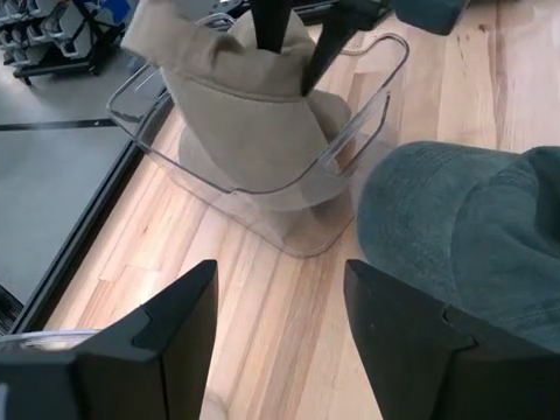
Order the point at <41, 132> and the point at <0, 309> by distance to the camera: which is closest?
the point at <0, 309>

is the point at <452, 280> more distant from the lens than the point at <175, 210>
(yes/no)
no

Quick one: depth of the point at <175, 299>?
3.1 inches

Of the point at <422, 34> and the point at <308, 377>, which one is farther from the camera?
the point at <422, 34>

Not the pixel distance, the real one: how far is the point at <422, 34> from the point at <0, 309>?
50.3 inches

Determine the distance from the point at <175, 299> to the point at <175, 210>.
13.0 inches

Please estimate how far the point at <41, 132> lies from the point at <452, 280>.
116.2 inches

